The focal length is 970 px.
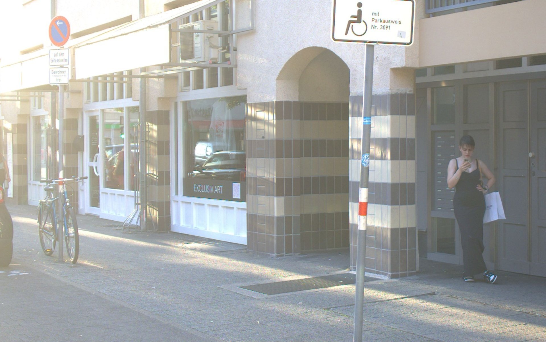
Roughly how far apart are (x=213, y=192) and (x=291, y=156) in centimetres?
276

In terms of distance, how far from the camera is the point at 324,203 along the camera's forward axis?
43.8 feet

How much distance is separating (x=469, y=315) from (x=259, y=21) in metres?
5.78

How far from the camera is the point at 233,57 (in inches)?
577

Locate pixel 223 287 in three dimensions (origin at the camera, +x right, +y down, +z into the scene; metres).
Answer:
(-0.53, 1.32, 10.81)

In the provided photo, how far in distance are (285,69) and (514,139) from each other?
3.17m

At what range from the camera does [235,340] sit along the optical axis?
806cm

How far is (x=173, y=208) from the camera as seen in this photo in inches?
642

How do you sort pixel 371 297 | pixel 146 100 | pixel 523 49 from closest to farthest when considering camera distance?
pixel 523 49, pixel 371 297, pixel 146 100

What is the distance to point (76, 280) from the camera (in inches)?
454

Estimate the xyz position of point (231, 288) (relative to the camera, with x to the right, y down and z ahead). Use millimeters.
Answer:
(-444, 1330, 10781)

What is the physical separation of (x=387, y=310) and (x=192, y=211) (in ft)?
23.9

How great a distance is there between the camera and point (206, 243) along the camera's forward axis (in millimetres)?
15125

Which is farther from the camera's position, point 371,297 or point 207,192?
point 207,192

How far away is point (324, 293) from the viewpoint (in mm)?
10238

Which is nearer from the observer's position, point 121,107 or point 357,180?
point 357,180

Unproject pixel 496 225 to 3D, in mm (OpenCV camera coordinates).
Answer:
(2404, 609, 10374)

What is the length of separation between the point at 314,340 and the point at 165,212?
340 inches

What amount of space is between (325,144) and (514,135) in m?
3.04

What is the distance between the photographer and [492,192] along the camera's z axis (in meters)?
10.5

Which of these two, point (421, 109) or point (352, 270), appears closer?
point (421, 109)

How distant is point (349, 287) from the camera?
1061cm

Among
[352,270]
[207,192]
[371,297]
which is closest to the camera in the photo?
[371,297]
